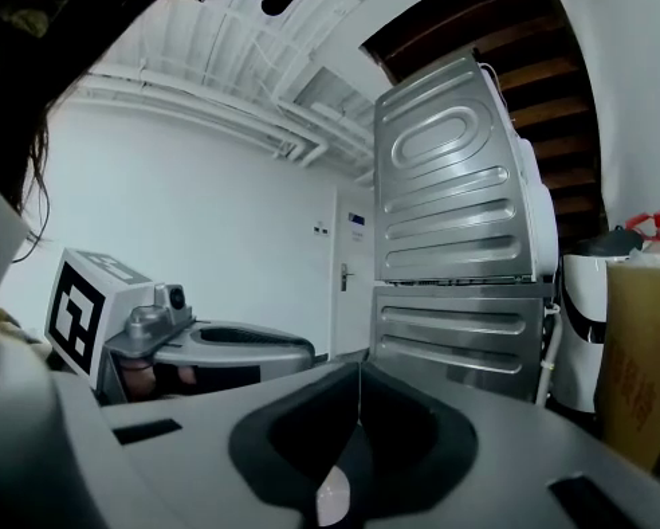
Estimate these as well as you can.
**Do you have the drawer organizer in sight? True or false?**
false

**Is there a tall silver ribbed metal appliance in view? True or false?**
true

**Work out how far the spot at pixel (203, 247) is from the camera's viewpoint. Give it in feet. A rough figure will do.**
5ft

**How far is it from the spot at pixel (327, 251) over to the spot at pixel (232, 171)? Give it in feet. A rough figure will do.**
4ft

